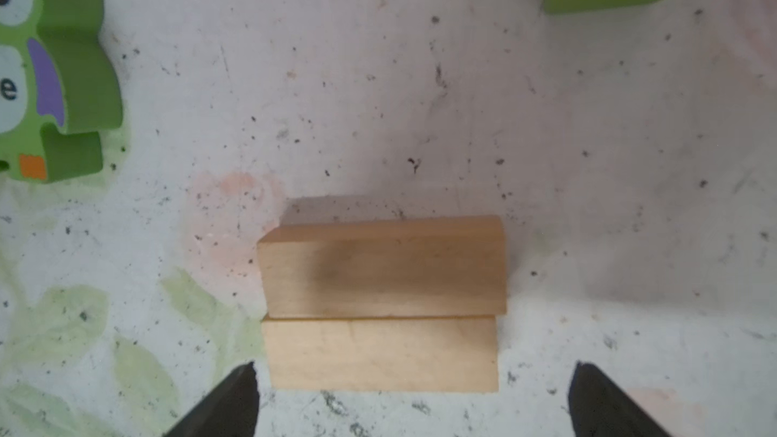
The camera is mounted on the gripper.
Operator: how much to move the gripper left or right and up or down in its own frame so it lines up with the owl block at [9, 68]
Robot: left 11.5 centimeters, up 6.7 centimeters
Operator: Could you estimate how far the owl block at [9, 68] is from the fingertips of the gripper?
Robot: about 14.1 centimeters
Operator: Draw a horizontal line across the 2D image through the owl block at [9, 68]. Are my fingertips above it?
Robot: no
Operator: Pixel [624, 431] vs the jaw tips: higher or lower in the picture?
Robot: lower
